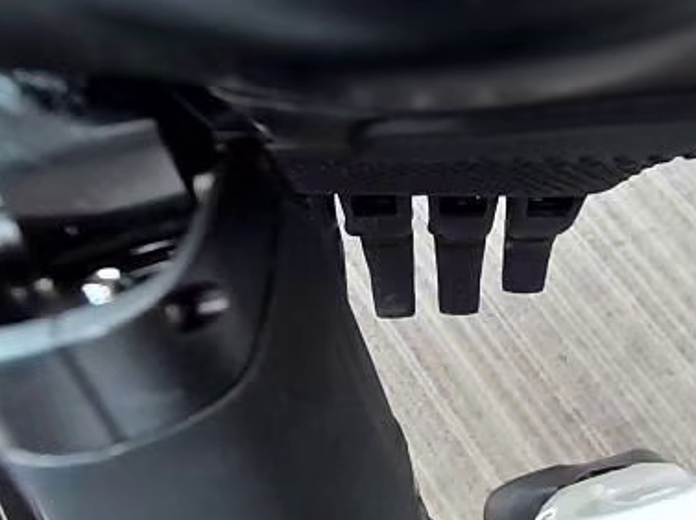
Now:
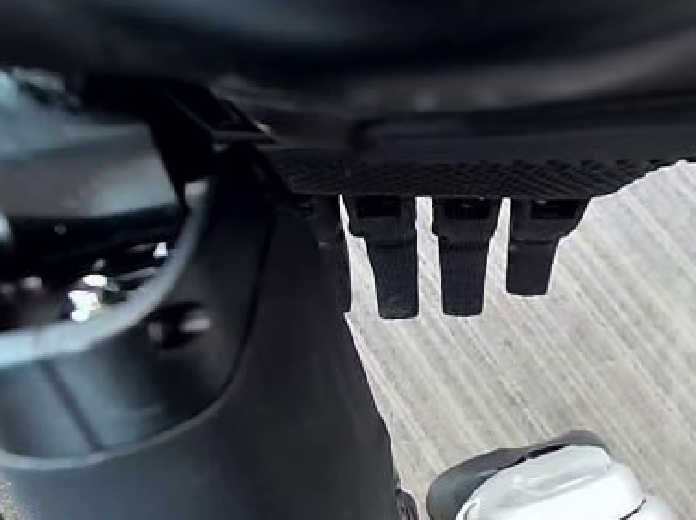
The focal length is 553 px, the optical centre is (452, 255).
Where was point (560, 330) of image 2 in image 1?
[616, 345]
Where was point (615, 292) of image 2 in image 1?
[672, 304]
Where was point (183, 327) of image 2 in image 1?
on the gripper
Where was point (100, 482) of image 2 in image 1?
on the gripper
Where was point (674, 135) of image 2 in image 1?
on the gripper
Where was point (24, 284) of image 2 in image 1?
on the gripper
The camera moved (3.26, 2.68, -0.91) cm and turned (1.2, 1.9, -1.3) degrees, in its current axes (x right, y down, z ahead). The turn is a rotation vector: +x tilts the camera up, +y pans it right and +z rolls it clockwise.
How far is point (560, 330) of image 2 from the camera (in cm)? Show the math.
In image 1: (616, 345)
Lens distortion: small
Corrected for the turn = (616, 345) rotated by (-1.2, -1.9, 1.3) degrees = (595, 360)
Disparity in x = 595 − 560 = 35 px
Pixels from centre = 595 − 452 = 143 px
Depth = (focal length × move right − pixels from centre × move ahead) / disparity = (553 × 3.26 − 143 × (-0.91)) / 35 = (1802.78 − (-130.13)) / 35 = 1932.91 / 35 = 55.2 cm
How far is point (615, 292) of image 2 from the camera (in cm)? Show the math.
In image 1: (672, 304)
Lens distortion: small
Corrected for the turn = (672, 304) rotated by (-1.2, -1.9, 1.3) degrees = (650, 320)
Disparity in x = 650 − 615 = 35 px
Pixels from centre = 650 − 452 = 198 px
Depth = (focal length × move right − pixels from centre × move ahead) / disparity = (553 × 3.26 − 198 × (-0.91)) / 35 = (1802.78 − (-180.18)) / 35 = 1982.96 / 35 = 56.7 cm
